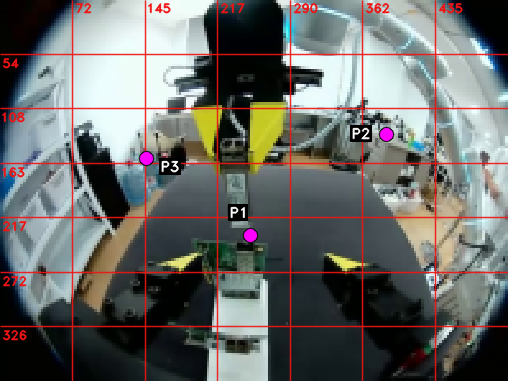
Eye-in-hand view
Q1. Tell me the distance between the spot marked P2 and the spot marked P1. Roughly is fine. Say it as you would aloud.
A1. Two hundred thirty-four centimetres.

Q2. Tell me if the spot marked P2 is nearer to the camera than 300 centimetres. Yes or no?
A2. Yes.

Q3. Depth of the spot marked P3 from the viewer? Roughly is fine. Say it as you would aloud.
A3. One hundred fifty centimetres.

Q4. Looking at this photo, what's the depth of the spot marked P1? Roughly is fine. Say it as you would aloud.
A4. Thirty-three centimetres.

